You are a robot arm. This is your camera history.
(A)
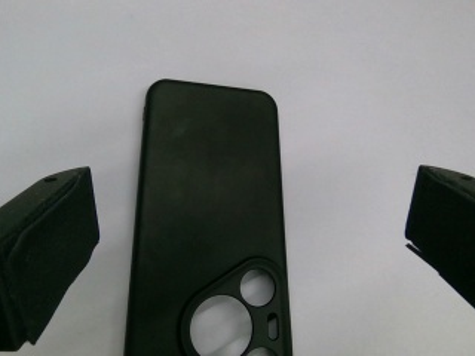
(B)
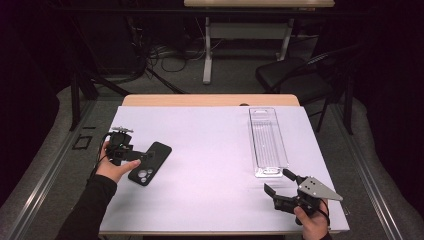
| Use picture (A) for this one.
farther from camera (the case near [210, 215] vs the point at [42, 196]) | the case near [210, 215] |
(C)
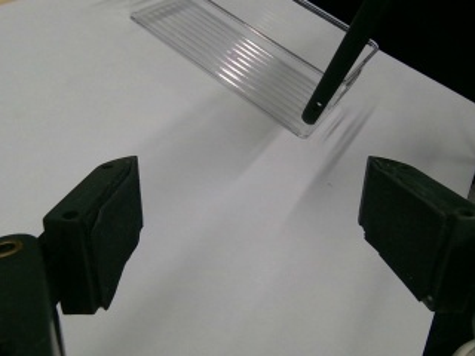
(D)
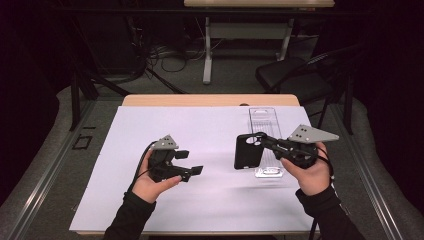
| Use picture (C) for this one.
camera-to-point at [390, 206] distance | 8.8 centimeters |
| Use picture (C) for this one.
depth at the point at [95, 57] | 32.3 centimeters |
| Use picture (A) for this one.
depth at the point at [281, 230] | 17.4 centimeters |
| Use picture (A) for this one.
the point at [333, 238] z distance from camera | 18.9 centimeters |
